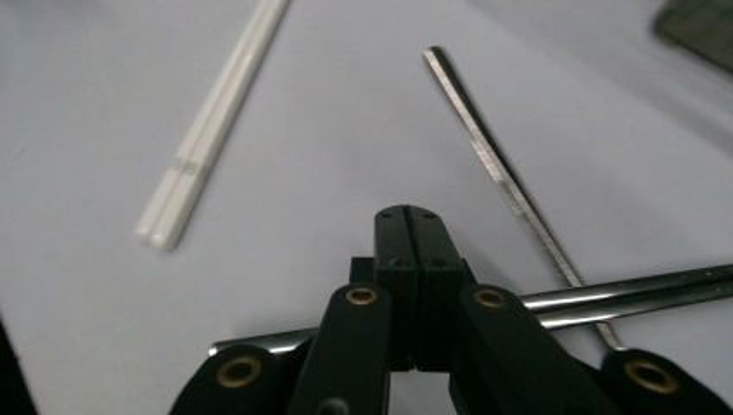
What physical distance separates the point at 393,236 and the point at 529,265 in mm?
63

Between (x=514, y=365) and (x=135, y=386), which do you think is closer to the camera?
(x=514, y=365)

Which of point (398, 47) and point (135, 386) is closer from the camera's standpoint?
point (135, 386)

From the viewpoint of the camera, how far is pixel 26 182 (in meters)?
0.160

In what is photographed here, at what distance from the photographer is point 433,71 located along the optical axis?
15.8cm

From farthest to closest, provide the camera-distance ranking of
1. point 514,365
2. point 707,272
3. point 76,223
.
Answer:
point 76,223 > point 707,272 > point 514,365

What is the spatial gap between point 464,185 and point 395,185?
0.082 ft

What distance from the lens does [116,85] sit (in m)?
0.177

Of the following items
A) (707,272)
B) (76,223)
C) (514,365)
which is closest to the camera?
(514,365)

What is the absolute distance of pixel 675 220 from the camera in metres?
0.123

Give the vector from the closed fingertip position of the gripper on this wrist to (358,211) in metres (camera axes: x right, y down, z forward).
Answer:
(-0.012, -0.005, 0.024)

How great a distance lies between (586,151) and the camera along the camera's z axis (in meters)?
0.136

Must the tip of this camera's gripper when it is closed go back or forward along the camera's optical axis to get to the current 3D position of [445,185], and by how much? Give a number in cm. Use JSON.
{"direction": "forward", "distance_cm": 2.5}

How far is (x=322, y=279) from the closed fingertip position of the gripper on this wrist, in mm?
34

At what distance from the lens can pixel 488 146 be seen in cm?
14.1

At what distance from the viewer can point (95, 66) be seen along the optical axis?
0.184m

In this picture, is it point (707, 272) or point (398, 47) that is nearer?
point (707, 272)

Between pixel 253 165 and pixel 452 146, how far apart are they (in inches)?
3.08

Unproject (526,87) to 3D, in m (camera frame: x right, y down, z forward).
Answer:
(0.064, -0.048, 0.150)

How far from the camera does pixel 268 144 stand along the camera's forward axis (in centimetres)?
15.3

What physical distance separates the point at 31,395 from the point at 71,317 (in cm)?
2.5

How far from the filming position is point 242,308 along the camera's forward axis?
0.418 ft

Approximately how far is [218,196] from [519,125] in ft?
0.391

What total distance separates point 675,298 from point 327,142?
0.416ft

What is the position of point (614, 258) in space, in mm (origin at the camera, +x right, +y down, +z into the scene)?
(80, 16, 120)

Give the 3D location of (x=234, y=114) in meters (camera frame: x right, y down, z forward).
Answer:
(-0.057, -0.040, 0.162)

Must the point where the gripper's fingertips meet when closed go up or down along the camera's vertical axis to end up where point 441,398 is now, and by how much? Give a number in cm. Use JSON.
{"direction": "down", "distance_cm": 4.9}
